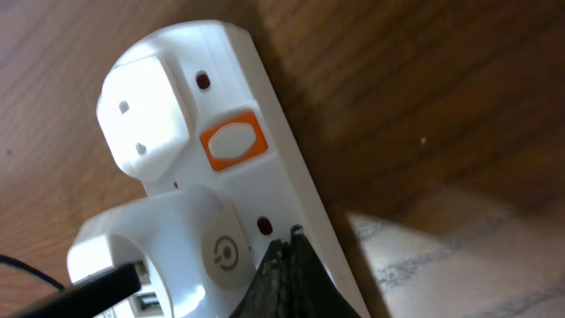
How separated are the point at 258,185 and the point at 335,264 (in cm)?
4.0

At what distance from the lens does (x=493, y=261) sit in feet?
0.30

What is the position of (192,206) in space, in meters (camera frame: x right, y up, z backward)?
(-0.025, -0.014, -0.081)

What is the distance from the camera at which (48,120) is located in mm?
201

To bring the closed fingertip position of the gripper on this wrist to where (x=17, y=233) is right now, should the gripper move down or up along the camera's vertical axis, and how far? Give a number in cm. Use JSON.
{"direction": "down", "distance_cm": 3.6}

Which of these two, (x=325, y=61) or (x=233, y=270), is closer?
(x=233, y=270)

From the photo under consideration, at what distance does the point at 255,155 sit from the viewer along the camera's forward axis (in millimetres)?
100

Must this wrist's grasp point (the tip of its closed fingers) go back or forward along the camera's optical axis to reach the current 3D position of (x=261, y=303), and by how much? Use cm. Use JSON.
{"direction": "back", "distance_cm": 3.5}

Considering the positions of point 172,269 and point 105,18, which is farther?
point 105,18

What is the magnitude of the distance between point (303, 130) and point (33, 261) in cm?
29.5

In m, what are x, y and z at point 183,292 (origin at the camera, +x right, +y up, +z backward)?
(-0.025, -0.035, -0.075)

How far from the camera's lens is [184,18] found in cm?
12.9

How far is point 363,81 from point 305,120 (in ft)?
0.08

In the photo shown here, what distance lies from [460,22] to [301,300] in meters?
0.09

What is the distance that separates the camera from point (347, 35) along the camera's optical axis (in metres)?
0.10

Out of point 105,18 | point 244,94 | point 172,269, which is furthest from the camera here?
point 105,18

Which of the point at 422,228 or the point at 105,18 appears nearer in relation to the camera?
the point at 422,228

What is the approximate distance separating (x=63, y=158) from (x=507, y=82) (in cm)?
25.1

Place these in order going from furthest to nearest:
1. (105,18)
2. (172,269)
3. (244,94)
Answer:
(105,18)
(244,94)
(172,269)

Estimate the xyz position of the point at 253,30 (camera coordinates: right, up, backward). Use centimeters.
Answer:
(-1.0, 5.1, -11.5)

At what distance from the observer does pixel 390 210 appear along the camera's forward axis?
10.3cm

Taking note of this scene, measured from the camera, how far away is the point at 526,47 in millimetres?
78

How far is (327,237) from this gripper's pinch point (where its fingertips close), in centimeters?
2.2

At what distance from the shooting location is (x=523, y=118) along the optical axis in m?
0.08

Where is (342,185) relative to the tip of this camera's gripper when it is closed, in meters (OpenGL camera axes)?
(0.024, 0.024, -0.015)

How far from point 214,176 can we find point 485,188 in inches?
3.50

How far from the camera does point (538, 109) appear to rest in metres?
0.08
